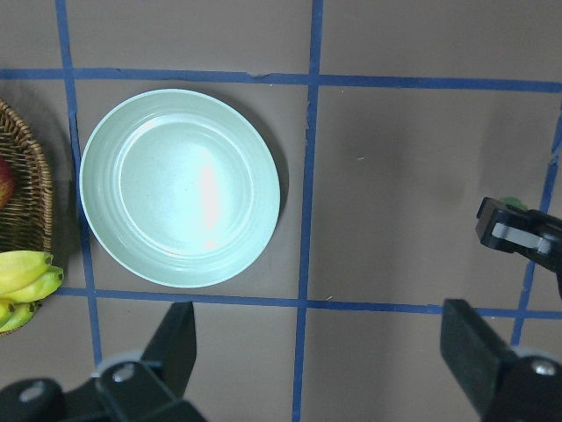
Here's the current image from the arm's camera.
With the gripper as reference, the pale mint plate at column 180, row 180 sits to the left.
In the photo, the red strawberry is found to the left of the gripper.
The forward offset of the pale mint plate from the gripper's fingertips along the approach axis is 26.0 cm.
The tool-frame vertical offset from the gripper line to the pale mint plate comes out to 1.4 cm up.
